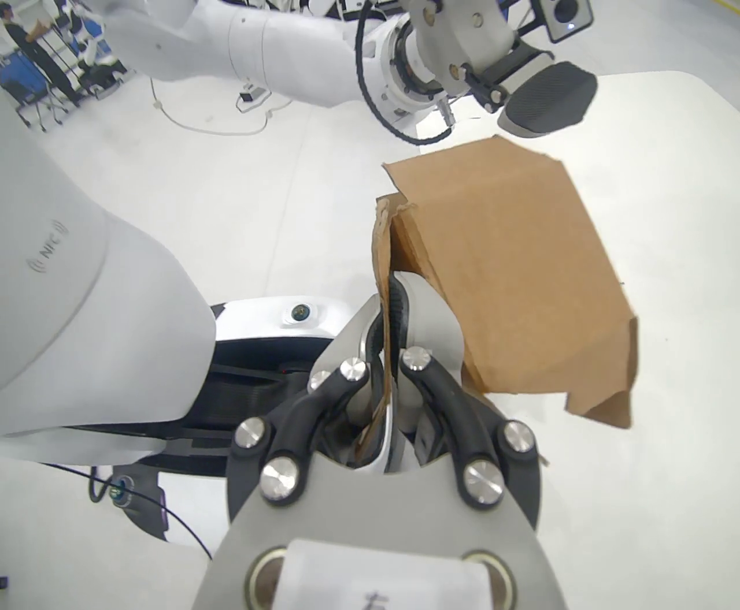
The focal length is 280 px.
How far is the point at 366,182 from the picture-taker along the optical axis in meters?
1.505

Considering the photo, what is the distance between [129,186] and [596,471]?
2.908 m

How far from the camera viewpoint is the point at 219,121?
220.7 cm

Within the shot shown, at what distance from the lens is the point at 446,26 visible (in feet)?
0.567

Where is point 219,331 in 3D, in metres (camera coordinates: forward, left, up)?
(0.733, 0.423, -0.110)

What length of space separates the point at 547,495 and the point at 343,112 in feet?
7.290

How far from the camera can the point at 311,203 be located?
1.491 meters

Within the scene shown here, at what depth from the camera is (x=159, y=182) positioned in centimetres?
194.4

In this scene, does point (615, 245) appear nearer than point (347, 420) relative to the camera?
No

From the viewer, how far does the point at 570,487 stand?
0.792ft

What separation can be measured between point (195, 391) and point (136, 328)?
0.127 meters

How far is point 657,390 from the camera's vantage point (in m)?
0.264

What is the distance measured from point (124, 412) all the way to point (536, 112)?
39.3 centimetres

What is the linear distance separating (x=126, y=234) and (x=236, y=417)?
1.743 feet

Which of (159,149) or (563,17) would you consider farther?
(159,149)

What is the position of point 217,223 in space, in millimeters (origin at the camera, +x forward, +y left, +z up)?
(1564, 921, 389)

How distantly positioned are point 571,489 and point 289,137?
2175mm

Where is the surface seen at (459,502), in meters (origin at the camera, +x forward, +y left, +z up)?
(0.054, -0.017, -0.043)

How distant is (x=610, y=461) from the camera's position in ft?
0.803

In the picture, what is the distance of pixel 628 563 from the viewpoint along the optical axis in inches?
8.06

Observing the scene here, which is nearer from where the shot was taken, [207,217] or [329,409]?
[329,409]

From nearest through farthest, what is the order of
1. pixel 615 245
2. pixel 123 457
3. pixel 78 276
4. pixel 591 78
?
1. pixel 591 78
2. pixel 78 276
3. pixel 123 457
4. pixel 615 245

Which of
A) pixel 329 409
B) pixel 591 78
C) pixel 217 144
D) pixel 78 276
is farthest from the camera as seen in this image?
pixel 217 144
